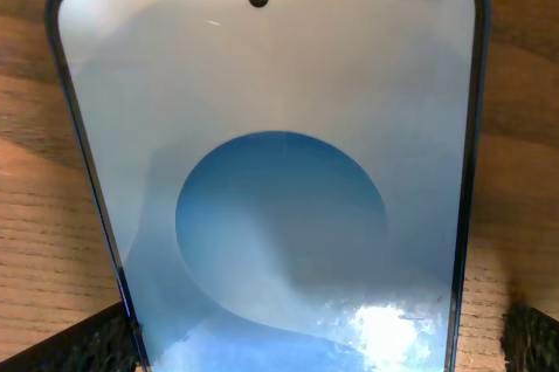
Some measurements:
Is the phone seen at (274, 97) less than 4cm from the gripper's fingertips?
No
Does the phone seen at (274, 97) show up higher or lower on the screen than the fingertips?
Higher
